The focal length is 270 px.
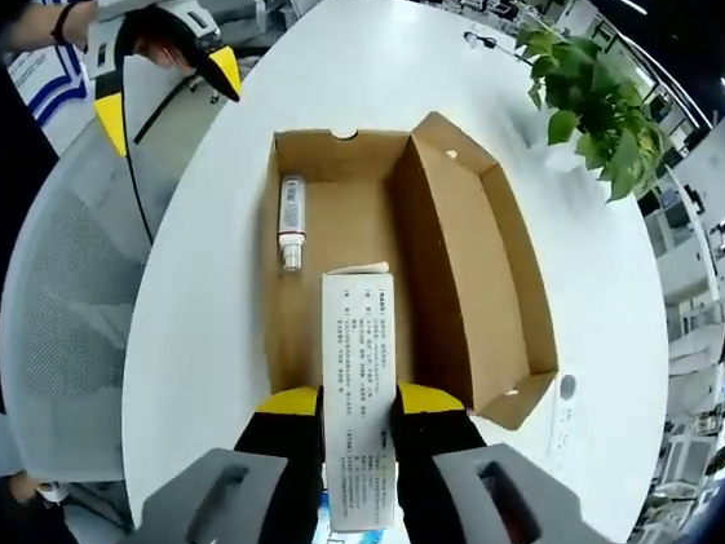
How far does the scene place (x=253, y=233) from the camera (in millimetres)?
303

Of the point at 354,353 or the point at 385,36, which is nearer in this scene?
the point at 354,353

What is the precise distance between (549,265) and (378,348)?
391mm

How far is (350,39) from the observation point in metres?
0.53

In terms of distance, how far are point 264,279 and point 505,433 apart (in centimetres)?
32.8

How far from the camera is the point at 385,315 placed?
102mm

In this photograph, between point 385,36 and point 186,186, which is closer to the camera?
point 186,186

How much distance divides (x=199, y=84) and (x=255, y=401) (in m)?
2.30

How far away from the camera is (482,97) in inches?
19.82

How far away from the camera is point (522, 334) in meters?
0.29

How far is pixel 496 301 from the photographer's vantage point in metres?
0.26

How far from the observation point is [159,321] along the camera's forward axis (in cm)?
24.8

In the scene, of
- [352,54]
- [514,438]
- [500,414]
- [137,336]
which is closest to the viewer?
[500,414]

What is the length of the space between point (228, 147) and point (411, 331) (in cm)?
36.1

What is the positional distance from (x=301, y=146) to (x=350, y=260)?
0.14 meters

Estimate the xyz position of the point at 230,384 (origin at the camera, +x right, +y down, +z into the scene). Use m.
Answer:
(-0.136, 0.118, 0.242)

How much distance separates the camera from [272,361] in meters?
0.19

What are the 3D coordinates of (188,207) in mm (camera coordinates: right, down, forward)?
(-231, -85, 301)

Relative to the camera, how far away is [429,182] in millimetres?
254

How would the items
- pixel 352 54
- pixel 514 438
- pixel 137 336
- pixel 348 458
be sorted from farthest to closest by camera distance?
pixel 352 54 > pixel 514 438 > pixel 137 336 > pixel 348 458

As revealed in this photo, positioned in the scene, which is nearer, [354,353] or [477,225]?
[354,353]

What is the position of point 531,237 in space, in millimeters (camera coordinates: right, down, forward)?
(268, -54, 370)

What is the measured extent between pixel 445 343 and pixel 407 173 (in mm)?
188
